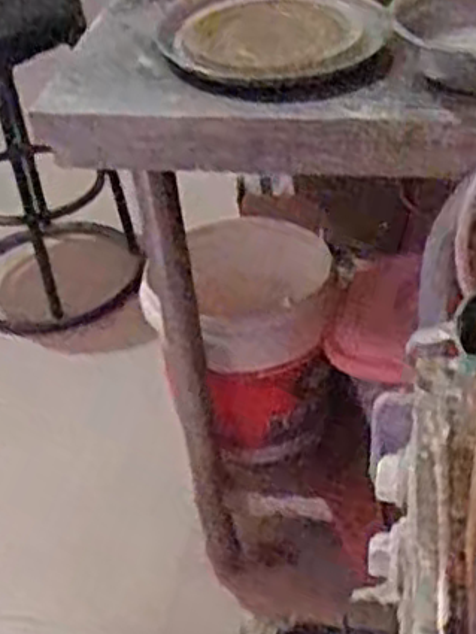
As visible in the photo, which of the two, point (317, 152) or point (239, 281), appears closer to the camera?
point (317, 152)

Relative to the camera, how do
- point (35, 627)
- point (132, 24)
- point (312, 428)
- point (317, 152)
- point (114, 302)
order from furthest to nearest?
point (114, 302) → point (35, 627) → point (312, 428) → point (132, 24) → point (317, 152)

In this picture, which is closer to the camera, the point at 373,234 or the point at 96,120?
the point at 96,120

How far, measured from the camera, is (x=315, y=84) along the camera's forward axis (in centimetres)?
91.1

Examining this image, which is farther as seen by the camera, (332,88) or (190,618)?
(190,618)

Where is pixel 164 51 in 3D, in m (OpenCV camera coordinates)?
(-0.072, -0.265, 0.986)

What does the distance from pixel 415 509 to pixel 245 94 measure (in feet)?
1.372

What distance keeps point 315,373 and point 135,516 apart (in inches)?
28.99

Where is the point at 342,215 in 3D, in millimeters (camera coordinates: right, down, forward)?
(149, -144, 1374)

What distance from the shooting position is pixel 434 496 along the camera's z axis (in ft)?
2.328

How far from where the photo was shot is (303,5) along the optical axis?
3.333 feet

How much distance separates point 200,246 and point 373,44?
1.631 ft

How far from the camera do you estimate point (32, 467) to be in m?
2.048

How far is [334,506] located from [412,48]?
2.035 feet

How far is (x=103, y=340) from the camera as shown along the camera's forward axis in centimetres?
190.5

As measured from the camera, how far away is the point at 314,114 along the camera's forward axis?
87.0 cm

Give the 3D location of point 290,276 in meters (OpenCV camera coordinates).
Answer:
(0.074, -0.057, 1.369)

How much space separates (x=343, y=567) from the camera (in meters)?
1.337

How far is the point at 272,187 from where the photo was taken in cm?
168.4

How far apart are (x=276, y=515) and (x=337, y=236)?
40.1 cm

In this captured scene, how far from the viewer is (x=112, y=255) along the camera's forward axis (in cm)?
192.0

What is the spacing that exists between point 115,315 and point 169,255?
779mm

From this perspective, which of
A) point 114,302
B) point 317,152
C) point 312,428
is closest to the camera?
point 317,152
